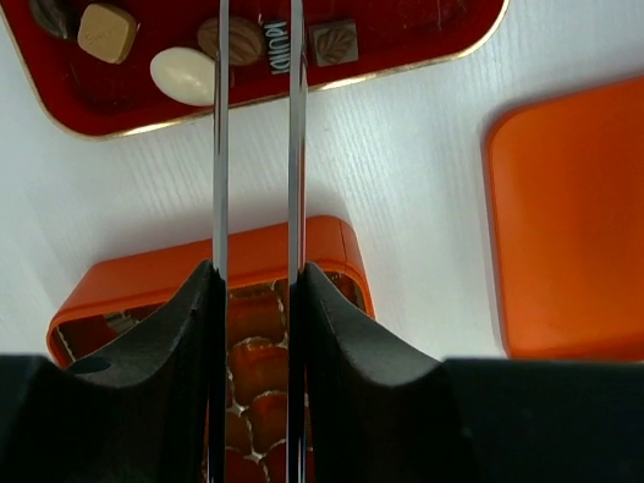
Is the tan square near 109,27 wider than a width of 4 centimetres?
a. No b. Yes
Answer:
a
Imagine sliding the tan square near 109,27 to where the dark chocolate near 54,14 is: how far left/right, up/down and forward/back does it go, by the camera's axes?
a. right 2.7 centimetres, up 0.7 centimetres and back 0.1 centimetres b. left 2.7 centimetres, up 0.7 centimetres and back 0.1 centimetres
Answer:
b
